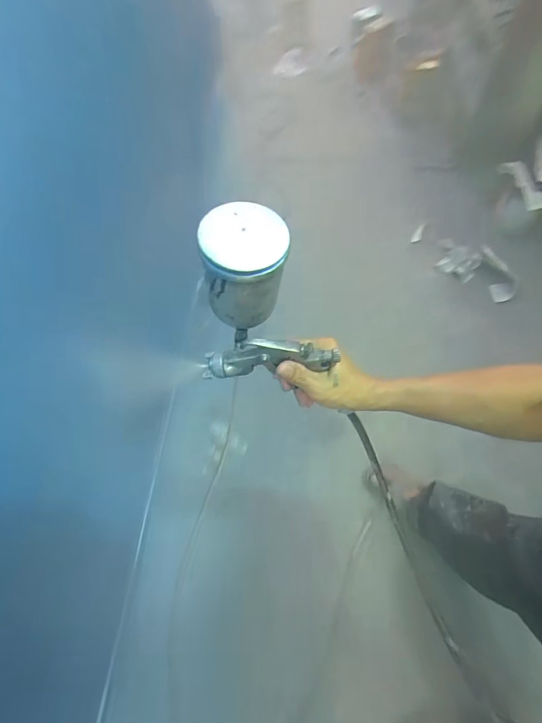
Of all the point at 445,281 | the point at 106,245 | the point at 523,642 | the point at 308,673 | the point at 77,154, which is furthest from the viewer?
the point at 106,245

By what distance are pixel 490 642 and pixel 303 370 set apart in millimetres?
1004

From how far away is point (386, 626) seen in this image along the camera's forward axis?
1026mm

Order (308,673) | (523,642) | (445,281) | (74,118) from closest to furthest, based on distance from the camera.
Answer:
(523,642)
(308,673)
(74,118)
(445,281)

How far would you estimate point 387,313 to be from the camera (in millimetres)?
1722

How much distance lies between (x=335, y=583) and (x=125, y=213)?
1.671m

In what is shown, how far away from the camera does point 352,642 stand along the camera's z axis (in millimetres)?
1034

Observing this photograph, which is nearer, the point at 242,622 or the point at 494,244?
the point at 242,622

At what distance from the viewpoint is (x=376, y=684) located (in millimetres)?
980

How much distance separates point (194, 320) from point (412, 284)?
1221mm

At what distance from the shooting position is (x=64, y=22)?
0.970 meters

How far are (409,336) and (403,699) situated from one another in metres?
1.251

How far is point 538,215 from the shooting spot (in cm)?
149.0

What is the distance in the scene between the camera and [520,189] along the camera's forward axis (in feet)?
4.928

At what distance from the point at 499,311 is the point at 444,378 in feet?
4.530

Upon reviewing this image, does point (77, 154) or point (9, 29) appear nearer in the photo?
point (9, 29)

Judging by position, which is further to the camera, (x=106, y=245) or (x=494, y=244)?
(x=106, y=245)

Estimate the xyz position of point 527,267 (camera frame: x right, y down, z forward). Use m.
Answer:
(1.034, -0.381, 1.518)

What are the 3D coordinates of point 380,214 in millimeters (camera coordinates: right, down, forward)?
(500, -670, 1716)

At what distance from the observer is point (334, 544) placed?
43.57 inches

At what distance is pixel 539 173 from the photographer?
1451mm

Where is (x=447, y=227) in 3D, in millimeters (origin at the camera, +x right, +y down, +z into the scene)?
(763, -581, 1632)

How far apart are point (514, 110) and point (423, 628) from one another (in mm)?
1847
